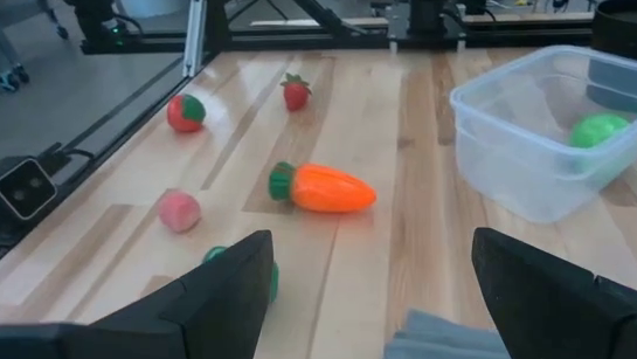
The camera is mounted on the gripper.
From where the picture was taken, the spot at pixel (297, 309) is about 25.8 cm away.
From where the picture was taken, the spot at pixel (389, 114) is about 45.5 cm away.
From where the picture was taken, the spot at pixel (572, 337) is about 6.5 cm away.
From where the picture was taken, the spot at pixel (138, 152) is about 44.1 cm away.
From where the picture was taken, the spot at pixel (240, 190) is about 36.8 cm away.
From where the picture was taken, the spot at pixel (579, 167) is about 23.8 cm away.
